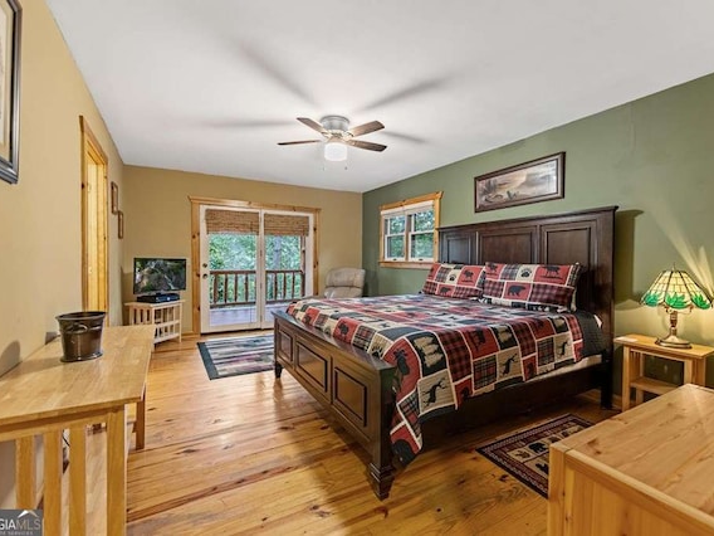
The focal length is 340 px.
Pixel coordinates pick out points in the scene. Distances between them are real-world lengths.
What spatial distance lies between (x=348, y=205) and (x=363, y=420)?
191 inches

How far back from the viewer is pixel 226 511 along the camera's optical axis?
1629mm

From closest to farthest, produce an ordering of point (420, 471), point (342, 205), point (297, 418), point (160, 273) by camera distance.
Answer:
point (420, 471) → point (297, 418) → point (160, 273) → point (342, 205)

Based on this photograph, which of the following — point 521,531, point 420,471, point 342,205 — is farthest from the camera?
point 342,205

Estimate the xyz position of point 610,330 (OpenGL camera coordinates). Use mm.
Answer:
(2090, -512, -2785)

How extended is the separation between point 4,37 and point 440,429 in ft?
8.37

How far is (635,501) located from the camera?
744mm

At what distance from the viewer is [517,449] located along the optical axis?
211 centimetres

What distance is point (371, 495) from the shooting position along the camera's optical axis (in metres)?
1.73

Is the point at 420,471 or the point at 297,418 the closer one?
the point at 420,471

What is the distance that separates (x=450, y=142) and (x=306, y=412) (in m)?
3.01

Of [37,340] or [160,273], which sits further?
[160,273]

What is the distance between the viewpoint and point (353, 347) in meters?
2.09

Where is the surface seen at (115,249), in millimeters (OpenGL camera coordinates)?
(-2694, 204, -3909)

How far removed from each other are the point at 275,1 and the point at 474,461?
2.70 metres

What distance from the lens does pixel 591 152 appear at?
2.98 m

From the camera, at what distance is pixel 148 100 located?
2.77 m

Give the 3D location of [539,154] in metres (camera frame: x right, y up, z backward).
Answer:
(1.84, 1.14, -3.41)

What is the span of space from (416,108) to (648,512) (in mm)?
2833

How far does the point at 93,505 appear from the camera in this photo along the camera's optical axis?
1.52 metres

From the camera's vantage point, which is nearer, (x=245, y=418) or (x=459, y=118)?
(x=245, y=418)

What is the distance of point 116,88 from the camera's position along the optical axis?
2590 millimetres

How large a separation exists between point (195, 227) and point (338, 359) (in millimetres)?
3878
